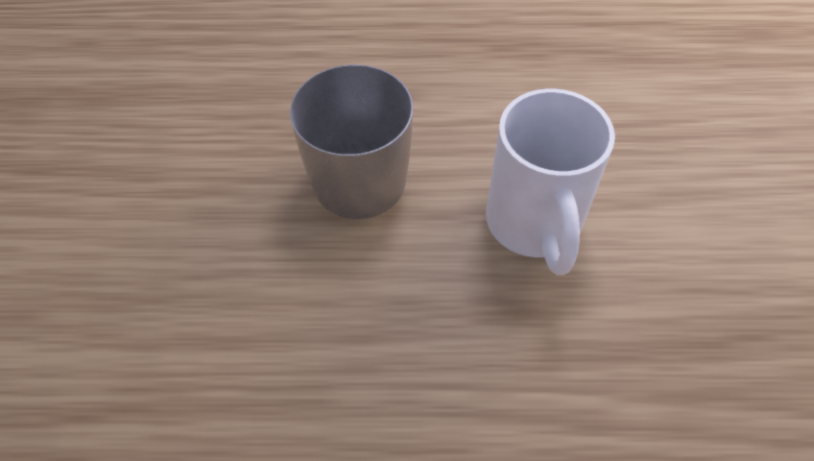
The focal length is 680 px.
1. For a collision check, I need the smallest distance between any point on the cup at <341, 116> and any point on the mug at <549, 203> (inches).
2 inches
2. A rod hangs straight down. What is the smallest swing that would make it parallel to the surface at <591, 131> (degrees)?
0 degrees
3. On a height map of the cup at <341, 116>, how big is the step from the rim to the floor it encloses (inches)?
3 inches
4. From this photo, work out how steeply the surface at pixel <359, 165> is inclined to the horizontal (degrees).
88 degrees
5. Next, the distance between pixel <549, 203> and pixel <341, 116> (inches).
7 inches
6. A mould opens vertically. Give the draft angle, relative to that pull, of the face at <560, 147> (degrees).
0 degrees
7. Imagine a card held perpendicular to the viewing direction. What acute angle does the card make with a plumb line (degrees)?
57 degrees
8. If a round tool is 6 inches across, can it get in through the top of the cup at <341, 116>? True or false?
false
